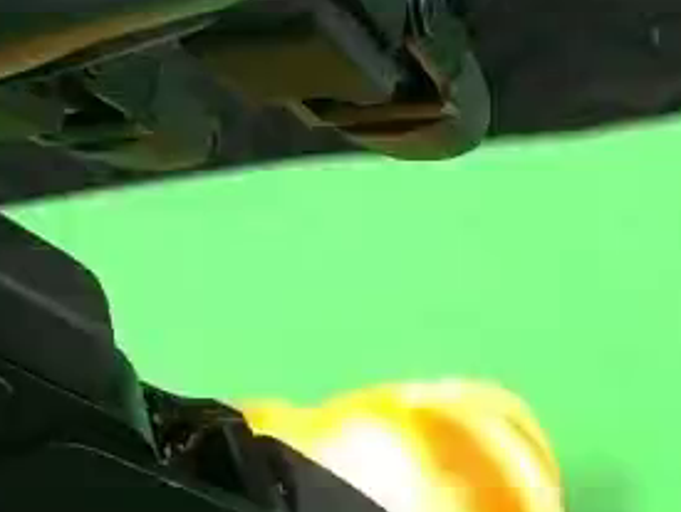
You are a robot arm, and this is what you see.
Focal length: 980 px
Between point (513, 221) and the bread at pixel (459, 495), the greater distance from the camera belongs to point (513, 221).
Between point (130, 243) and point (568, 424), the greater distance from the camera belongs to point (130, 243).
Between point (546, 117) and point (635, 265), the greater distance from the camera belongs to point (546, 117).
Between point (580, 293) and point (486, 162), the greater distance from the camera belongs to point (486, 162).
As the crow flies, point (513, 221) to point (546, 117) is 46cm.
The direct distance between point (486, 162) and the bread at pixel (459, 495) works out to 31cm.
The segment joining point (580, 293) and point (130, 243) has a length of 23cm.
